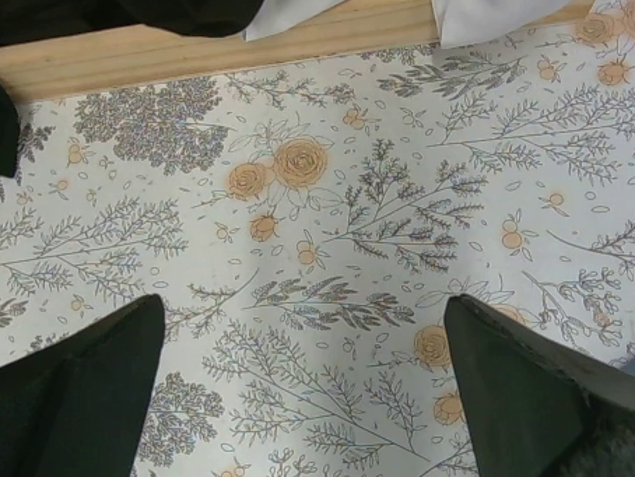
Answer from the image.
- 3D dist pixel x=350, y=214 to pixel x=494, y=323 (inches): 10.6
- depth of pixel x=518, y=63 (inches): 15.9
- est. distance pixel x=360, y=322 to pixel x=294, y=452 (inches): 3.6
